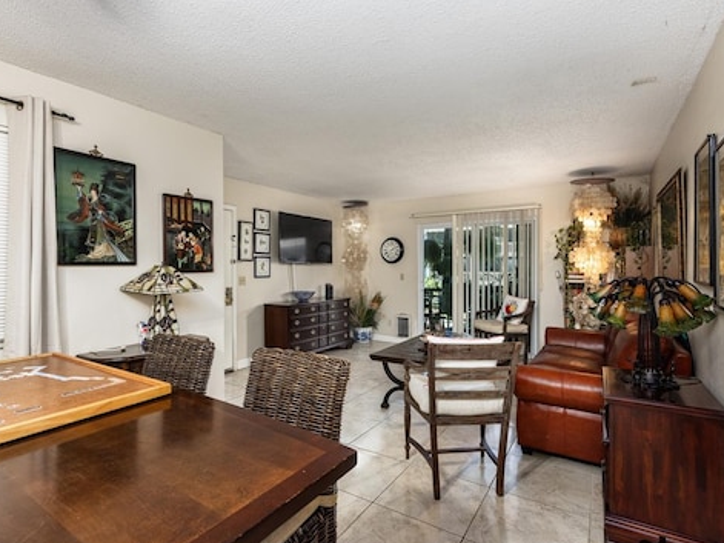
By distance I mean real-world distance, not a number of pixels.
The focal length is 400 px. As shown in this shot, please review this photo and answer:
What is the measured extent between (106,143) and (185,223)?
776mm

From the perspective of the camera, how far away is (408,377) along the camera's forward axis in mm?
2611

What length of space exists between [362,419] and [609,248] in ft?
12.4

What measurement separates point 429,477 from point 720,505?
1341 mm

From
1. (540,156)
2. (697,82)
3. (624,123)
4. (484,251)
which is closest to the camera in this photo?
(697,82)

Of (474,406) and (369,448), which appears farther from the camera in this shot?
(369,448)

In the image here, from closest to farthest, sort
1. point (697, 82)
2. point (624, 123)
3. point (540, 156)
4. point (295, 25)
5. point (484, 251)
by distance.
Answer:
point (295, 25)
point (697, 82)
point (624, 123)
point (540, 156)
point (484, 251)

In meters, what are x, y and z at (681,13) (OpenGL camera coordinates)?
(1.47, 1.19, -1.93)

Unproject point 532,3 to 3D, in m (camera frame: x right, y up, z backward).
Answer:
(0.75, 1.19, -1.83)

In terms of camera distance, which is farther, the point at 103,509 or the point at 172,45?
the point at 172,45

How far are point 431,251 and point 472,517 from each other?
4.93 m

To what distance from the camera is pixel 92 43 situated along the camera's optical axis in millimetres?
2110

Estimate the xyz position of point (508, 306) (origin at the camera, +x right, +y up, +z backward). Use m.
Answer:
(1.95, -0.48, -5.48)

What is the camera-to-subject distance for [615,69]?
2455 mm

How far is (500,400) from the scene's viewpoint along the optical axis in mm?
2267

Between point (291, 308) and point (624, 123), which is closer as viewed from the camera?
point (624, 123)

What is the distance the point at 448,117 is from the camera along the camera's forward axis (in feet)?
10.3

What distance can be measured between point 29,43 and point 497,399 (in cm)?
319

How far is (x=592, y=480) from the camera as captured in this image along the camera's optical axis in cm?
243

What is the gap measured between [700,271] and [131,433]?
2858 mm

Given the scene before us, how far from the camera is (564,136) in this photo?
359 centimetres

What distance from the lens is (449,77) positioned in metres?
2.50

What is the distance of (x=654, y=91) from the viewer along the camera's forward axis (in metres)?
2.75
